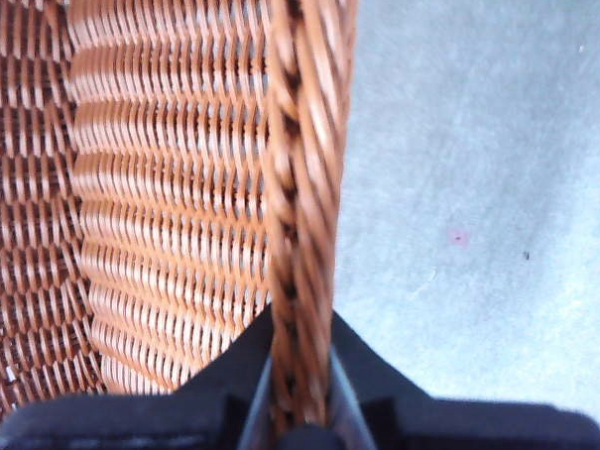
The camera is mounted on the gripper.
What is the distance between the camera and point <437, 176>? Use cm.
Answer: approx. 27.0 centimetres
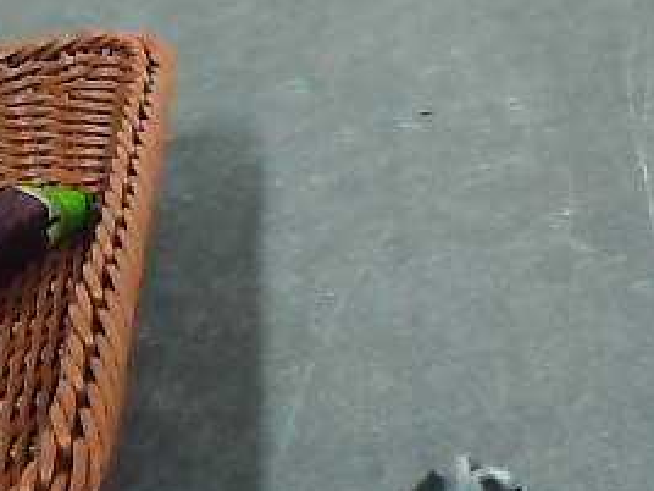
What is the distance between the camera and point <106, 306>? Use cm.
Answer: approx. 29.6 centimetres
